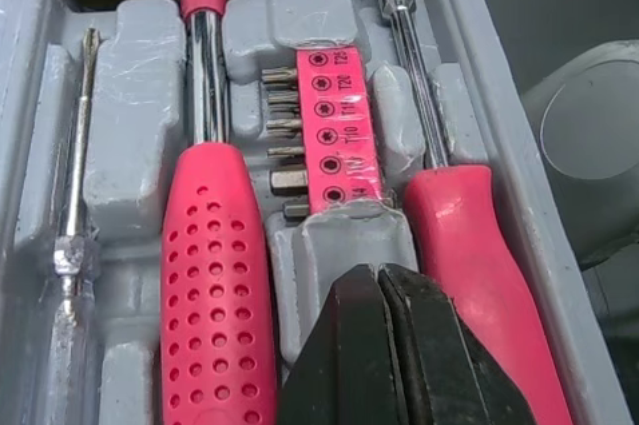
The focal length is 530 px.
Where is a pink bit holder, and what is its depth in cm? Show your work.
Pixel: (333, 122)
Opposite edges: (303, 132), (372, 124)
Apparent span = sqrt((372 - 303)^2 + (132 - 124)^2) = 69 px
Actual span ≈ 1.6 cm
Distance = focal length * actual span / apparent span = 530 * 1.6 / 69 = 12.3 cm
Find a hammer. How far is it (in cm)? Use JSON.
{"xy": [214, 310], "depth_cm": 9.8}
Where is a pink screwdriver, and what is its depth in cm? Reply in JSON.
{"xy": [465, 243], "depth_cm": 10.5}
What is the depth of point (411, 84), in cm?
12.7
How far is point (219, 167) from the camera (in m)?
0.112
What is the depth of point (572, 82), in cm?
25.2
